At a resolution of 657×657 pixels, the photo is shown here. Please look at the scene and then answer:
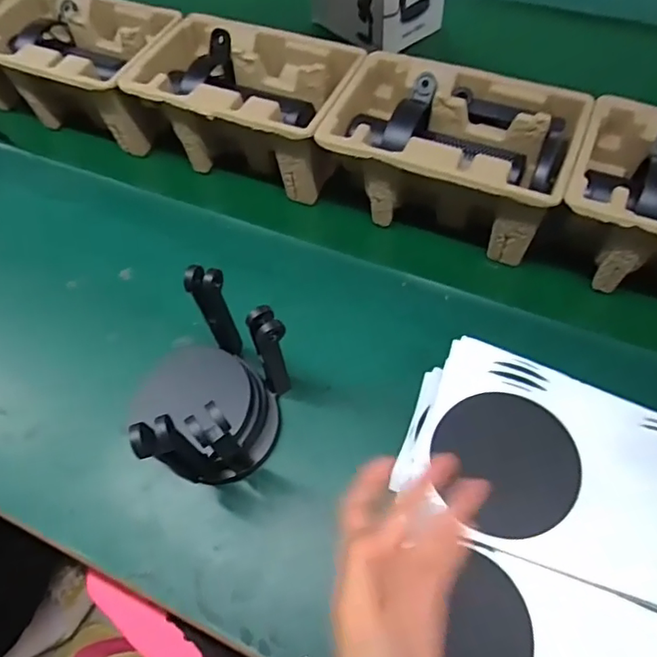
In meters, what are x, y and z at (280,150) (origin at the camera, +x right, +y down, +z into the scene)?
(-0.049, -0.179, 0.542)

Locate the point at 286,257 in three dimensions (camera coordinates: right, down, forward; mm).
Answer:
(-44, -74, 562)

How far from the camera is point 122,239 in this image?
1.907ft

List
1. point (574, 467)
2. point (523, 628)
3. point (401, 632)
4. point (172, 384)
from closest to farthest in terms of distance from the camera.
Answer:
point (401, 632), point (523, 628), point (574, 467), point (172, 384)

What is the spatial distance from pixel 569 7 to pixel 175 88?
4.206 feet

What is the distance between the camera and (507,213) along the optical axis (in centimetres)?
48.4

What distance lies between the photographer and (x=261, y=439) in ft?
1.46

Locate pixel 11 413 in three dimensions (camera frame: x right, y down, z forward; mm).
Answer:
(-290, 78, 493)

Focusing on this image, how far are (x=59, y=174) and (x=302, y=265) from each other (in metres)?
0.32

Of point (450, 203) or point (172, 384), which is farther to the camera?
point (450, 203)

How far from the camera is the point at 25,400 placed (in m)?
0.50

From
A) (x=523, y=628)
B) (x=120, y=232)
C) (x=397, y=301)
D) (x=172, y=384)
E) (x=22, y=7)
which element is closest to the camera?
(x=523, y=628)

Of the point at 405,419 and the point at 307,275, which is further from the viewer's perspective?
the point at 307,275

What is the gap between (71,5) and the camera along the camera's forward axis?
2.123ft

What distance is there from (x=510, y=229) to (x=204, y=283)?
0.929 feet

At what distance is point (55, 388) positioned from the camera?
0.51m

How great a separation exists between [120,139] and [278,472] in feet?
1.44

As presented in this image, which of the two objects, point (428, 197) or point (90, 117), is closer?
point (428, 197)

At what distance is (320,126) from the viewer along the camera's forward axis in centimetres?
49.7

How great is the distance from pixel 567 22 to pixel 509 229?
4.190 ft

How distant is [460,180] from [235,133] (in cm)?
26.9

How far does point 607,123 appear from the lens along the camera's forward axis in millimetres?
490

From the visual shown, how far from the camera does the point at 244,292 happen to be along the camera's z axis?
55.0 centimetres
